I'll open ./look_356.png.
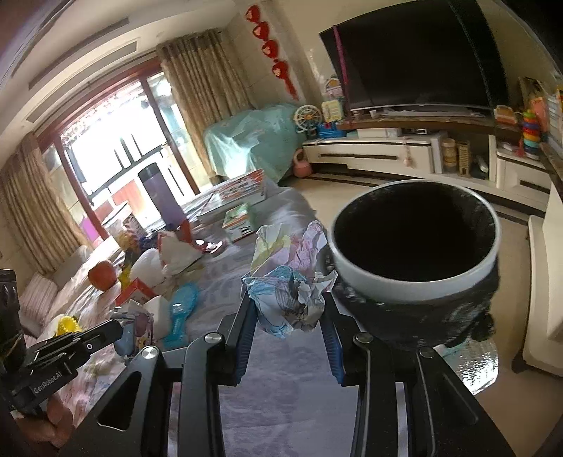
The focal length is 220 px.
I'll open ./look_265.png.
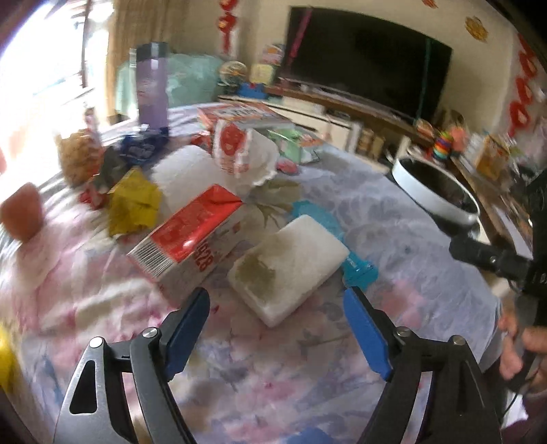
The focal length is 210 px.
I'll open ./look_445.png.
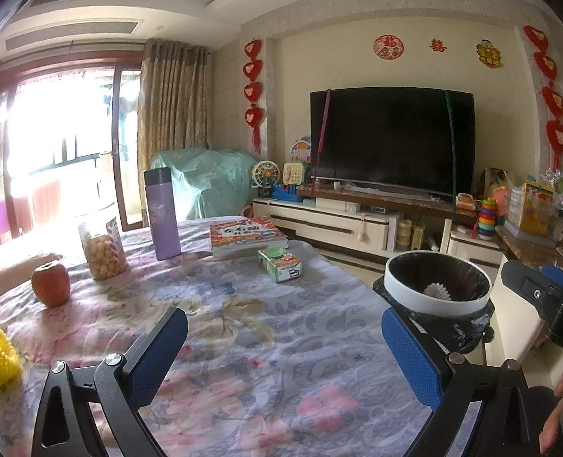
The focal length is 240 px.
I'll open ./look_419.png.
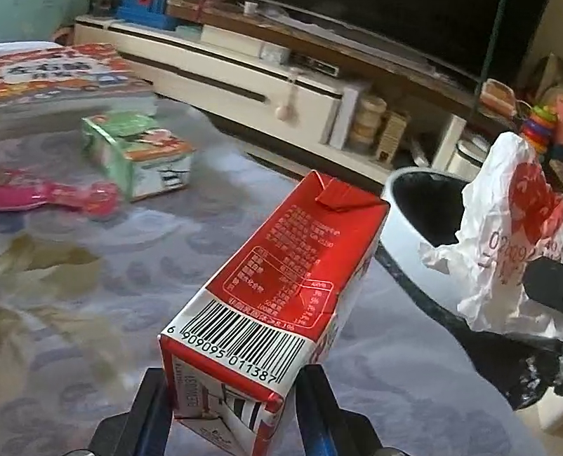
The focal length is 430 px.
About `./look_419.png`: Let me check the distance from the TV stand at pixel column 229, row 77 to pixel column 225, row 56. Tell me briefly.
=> About 8 centimetres apart.
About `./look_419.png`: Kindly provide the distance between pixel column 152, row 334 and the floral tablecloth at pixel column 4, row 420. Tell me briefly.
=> Around 8 centimetres, point to point.
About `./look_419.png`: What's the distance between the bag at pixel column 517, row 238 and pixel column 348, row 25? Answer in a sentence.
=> It's about 142 centimetres.
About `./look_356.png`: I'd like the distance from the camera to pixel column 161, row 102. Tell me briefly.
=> Maybe 217 centimetres.
